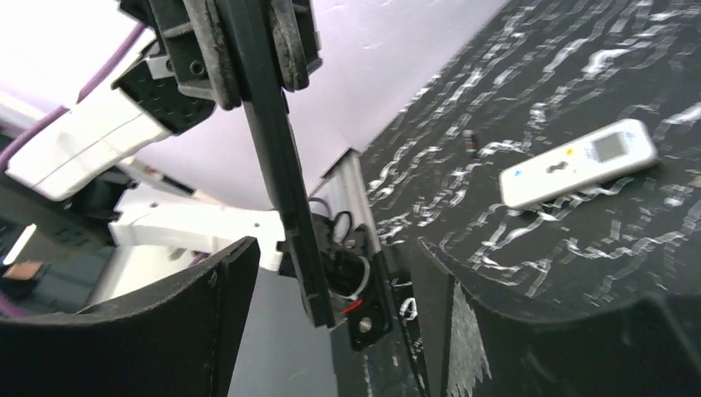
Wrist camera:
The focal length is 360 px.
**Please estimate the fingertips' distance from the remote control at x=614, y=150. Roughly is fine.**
30 centimeters

